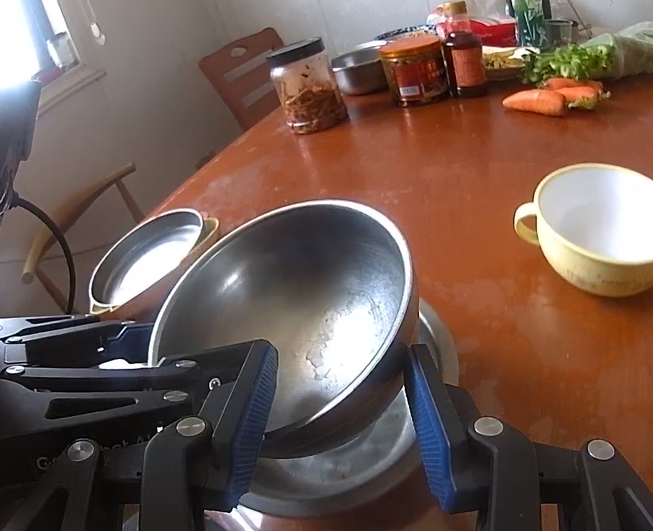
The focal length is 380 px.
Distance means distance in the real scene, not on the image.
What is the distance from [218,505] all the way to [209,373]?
0.226 feet

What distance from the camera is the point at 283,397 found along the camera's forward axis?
15.7 cm

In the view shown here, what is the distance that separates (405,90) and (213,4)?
128.5 centimetres

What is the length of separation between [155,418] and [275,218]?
4.61 inches

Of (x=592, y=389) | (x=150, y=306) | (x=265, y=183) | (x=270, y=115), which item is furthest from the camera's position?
(x=270, y=115)

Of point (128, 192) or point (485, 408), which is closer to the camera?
point (485, 408)

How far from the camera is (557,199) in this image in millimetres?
242

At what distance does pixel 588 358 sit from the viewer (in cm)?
18.2

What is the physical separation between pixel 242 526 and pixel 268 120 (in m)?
0.679

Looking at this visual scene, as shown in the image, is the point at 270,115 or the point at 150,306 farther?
the point at 270,115

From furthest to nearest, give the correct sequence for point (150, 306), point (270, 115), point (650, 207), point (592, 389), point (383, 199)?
point (270, 115)
point (383, 199)
point (150, 306)
point (650, 207)
point (592, 389)

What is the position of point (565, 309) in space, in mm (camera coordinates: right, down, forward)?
(154, 30, 212)

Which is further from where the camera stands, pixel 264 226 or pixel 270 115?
pixel 270 115

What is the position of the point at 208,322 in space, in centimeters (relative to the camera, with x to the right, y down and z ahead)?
(-5.8, 2.8, 18.1)

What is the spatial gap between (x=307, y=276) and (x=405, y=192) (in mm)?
220

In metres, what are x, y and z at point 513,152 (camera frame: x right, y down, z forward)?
(0.202, -0.122, 0.367)

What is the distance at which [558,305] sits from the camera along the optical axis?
21.7cm

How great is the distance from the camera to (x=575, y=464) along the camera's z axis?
0.065 metres

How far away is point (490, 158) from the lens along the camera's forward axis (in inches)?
14.65

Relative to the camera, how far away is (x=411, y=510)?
15.8 centimetres

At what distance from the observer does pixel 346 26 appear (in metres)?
1.204

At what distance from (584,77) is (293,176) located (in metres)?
0.435

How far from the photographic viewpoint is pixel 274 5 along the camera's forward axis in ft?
4.054
